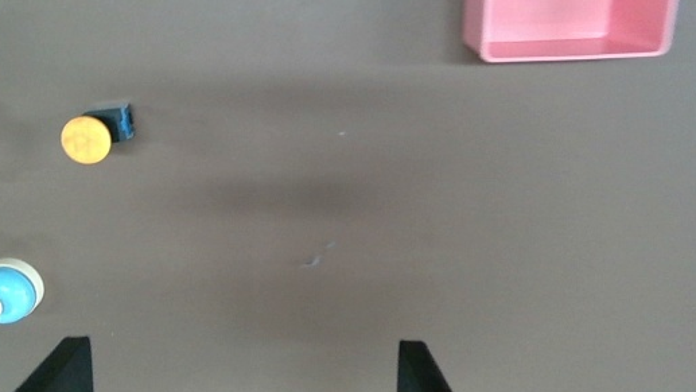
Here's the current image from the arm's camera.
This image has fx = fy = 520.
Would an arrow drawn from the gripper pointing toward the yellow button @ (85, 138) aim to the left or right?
Left.
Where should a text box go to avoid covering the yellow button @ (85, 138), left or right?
Right.
